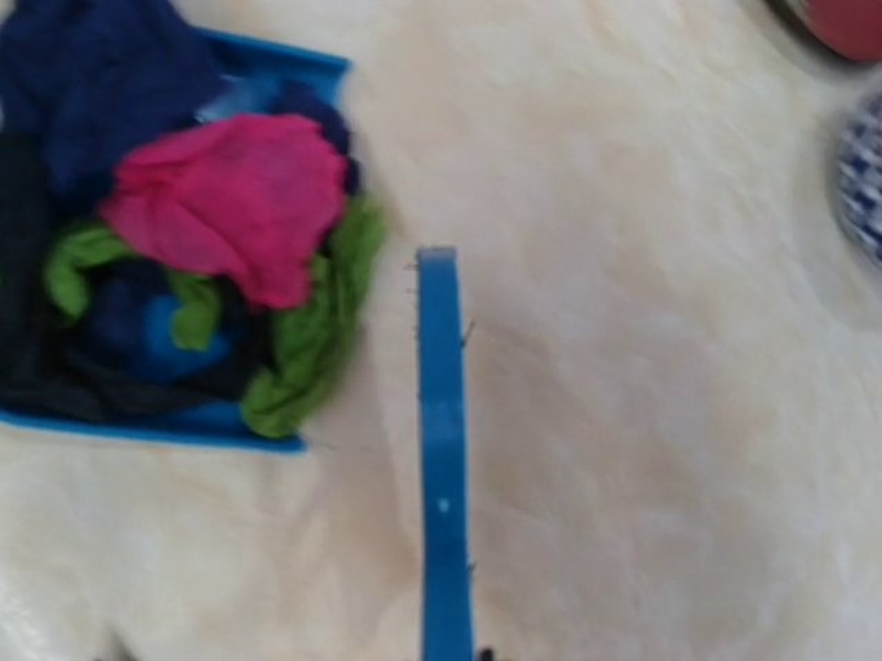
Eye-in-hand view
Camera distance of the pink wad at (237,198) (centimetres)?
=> The depth is 18 cm.
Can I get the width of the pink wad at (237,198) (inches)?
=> I'd put it at 2 in.
